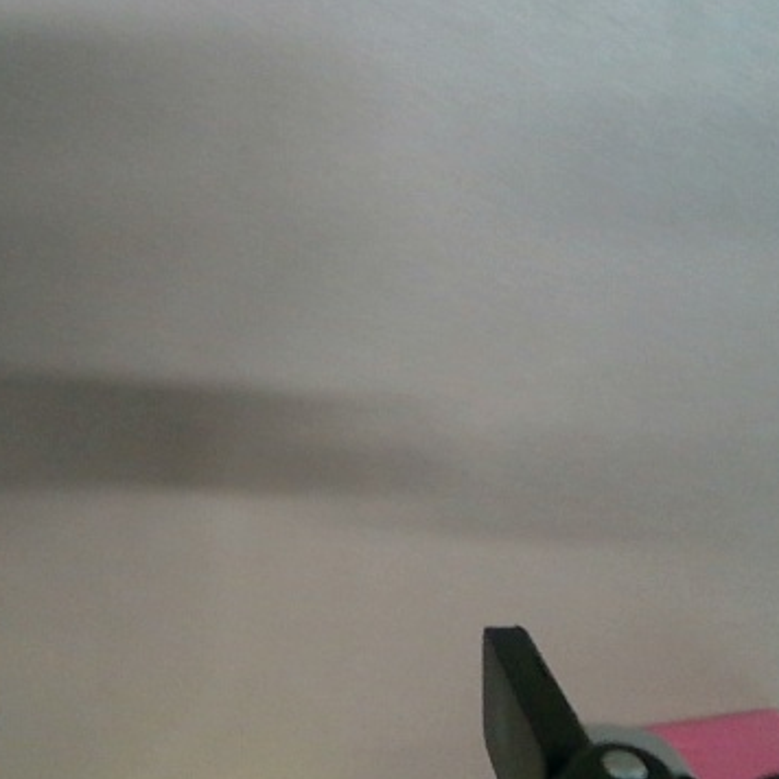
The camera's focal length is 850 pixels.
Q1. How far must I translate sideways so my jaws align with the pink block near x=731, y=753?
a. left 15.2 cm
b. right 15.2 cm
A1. b

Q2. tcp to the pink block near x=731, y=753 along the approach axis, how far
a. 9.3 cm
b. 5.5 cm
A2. a

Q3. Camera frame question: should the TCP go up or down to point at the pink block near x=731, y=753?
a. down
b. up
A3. a

